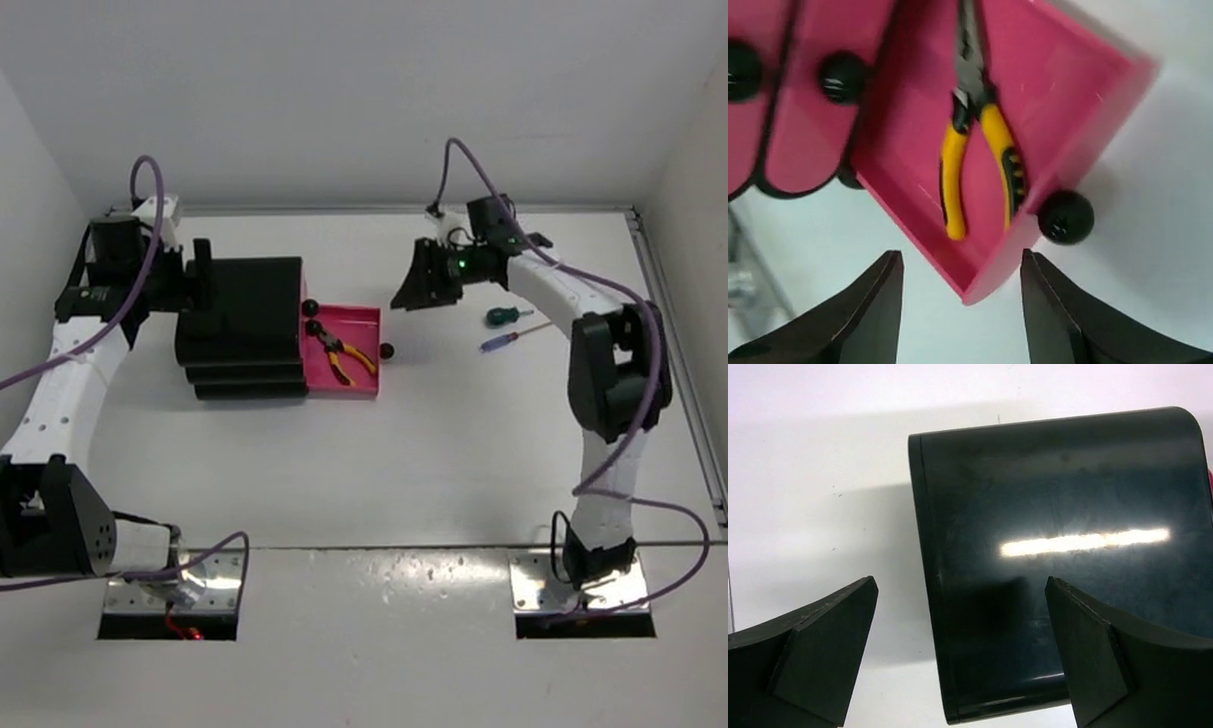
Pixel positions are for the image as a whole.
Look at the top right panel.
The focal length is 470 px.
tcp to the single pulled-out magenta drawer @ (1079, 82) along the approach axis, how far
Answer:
Still 0.125 m.
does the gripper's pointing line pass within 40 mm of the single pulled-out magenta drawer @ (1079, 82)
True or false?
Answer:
False.
